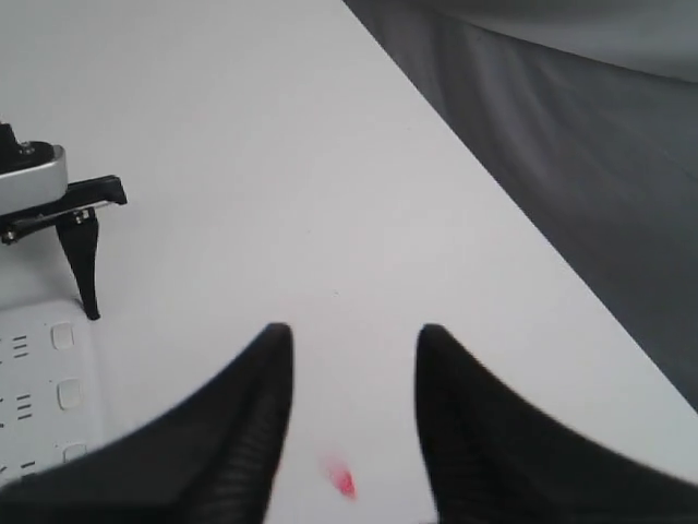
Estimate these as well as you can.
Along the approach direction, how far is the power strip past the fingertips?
188 mm
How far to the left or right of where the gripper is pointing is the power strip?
186 mm left
